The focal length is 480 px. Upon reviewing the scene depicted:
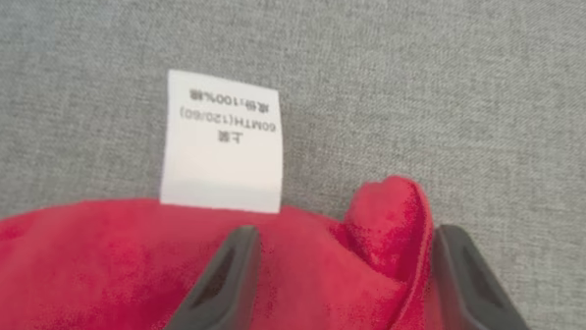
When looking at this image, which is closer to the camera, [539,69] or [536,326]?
[536,326]

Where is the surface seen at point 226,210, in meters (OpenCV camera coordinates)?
(-0.017, 0.011, 0.121)

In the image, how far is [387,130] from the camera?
140mm

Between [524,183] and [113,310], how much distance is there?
11.4 centimetres

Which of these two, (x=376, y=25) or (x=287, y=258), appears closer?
(x=287, y=258)

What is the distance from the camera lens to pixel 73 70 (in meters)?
0.143

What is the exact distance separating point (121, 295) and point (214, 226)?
25 millimetres

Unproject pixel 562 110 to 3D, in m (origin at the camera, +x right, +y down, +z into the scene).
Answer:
(0.083, -0.017, 0.144)

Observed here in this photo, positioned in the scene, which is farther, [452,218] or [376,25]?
[376,25]

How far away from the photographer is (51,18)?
14.9 centimetres

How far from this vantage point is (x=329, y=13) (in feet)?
0.502

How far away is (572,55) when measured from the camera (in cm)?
15.2

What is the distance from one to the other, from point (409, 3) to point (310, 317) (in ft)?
0.341

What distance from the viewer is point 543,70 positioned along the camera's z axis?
149 mm

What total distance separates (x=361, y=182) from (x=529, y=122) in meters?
0.056

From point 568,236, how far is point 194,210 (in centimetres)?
10.3

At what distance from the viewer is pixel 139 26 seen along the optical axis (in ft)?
0.487

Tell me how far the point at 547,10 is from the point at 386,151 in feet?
0.255

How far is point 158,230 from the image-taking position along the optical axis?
0.379 ft

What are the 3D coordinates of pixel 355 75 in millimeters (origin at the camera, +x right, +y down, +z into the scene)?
(19, -27, 146)

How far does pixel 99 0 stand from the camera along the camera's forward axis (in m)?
0.151
